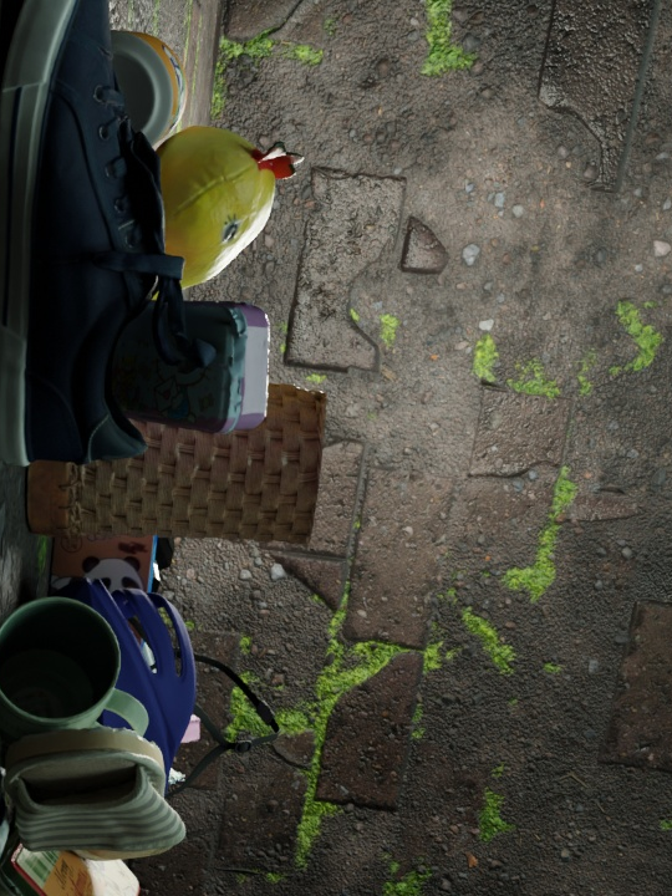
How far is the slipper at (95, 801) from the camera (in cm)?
78.7
